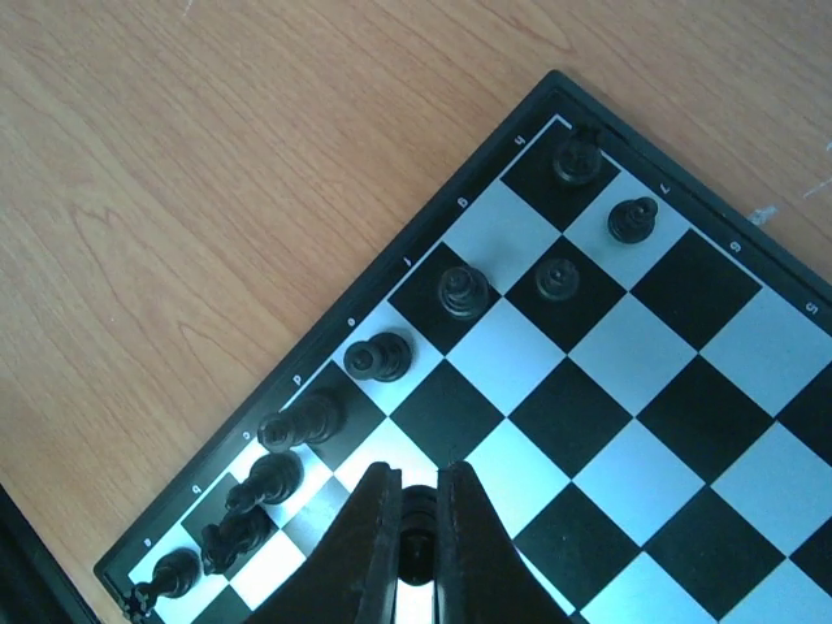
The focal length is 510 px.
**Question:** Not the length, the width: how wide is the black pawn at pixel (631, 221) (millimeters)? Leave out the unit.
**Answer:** 15

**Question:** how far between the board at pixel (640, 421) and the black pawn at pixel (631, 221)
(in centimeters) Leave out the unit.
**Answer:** 7.0

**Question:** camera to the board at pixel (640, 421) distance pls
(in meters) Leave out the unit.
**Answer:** 0.178

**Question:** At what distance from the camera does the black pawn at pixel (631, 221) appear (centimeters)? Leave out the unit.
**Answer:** 17.3

